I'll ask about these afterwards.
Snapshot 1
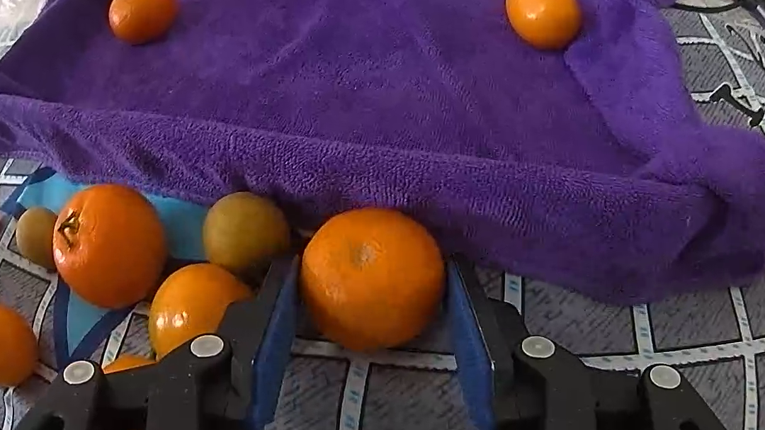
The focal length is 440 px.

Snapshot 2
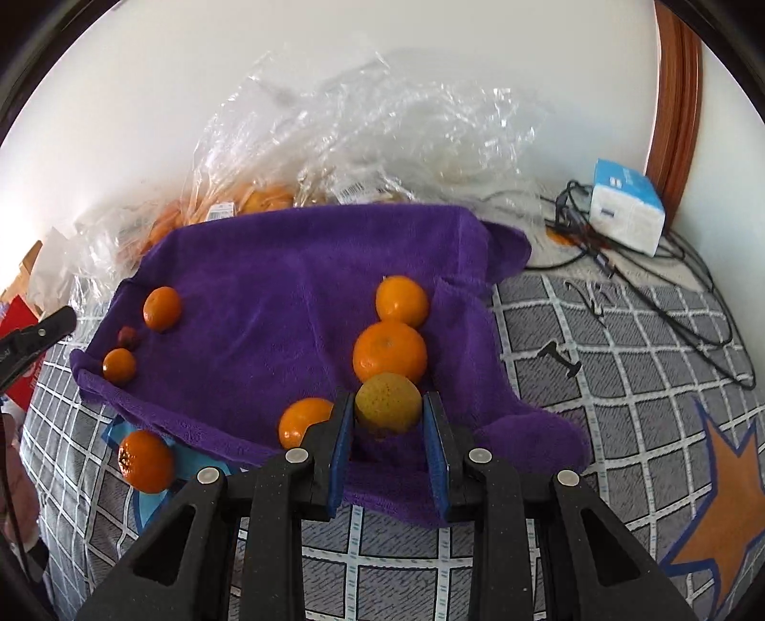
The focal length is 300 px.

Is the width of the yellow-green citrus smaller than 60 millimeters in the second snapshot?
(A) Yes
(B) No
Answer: A
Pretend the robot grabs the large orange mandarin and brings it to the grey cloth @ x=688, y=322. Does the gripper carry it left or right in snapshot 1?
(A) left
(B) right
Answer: B
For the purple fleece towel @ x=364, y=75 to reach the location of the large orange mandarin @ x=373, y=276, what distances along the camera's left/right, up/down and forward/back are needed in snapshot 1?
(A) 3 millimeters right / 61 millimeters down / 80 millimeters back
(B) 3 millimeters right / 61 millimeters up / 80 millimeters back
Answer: A
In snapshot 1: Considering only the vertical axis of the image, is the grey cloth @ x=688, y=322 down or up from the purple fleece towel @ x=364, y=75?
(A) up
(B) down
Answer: B
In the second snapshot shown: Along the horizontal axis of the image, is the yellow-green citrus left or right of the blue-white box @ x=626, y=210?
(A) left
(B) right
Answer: A
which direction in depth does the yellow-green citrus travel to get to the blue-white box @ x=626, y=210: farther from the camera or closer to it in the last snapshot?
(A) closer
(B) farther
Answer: B
